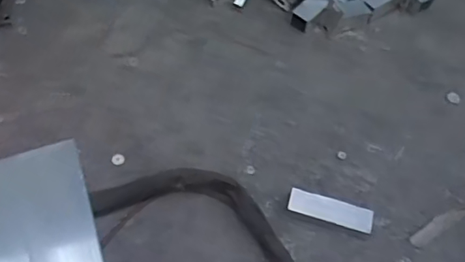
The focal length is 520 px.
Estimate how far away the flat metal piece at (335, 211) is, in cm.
103.9
